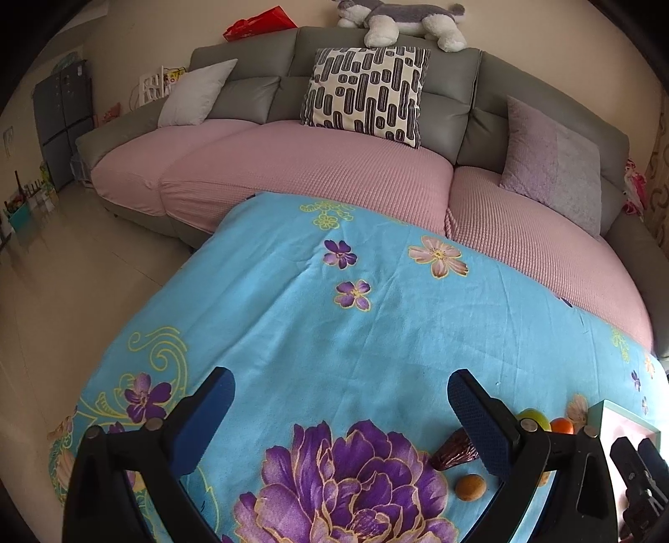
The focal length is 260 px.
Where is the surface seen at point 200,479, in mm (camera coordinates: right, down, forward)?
(-111, 147, 142)

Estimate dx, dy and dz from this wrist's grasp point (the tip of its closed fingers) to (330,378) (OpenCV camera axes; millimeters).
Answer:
(-8, 39, 87)

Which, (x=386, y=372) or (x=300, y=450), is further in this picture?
(x=386, y=372)

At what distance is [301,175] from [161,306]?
0.38m

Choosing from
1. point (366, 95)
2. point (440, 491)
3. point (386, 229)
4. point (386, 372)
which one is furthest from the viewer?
point (366, 95)

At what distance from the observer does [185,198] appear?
560 mm

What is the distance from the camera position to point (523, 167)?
20.82 inches

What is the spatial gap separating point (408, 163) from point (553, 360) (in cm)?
54.8

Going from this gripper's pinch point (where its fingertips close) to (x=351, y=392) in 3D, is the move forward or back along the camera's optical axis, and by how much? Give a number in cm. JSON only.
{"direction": "forward", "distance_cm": 8.1}

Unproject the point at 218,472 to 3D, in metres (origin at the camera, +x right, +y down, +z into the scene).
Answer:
(-0.095, 0.139, 0.149)

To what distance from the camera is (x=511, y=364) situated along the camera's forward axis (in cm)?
24.0

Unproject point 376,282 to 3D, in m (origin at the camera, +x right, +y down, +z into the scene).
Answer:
(0.042, -0.013, 0.293)

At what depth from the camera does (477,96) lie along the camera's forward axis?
650 millimetres

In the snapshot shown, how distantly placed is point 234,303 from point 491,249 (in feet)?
1.39

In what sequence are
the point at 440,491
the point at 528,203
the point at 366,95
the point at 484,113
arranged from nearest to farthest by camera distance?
the point at 440,491
the point at 528,203
the point at 366,95
the point at 484,113

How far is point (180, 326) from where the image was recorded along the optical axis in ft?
0.73

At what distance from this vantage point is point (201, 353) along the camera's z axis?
209 millimetres

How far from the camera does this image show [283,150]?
1.853 ft

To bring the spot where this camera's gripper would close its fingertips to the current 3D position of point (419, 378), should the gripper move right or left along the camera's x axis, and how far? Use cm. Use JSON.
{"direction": "right", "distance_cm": 7.6}

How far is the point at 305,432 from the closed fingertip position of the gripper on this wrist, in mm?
95

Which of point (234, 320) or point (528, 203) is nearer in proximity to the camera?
point (234, 320)

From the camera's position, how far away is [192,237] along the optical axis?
0.66 meters

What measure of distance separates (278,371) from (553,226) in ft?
2.28

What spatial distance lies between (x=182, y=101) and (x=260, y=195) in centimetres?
102.6

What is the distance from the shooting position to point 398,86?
0.58 metres

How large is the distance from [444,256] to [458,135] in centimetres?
69.4

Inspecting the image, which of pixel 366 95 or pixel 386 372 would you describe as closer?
pixel 386 372
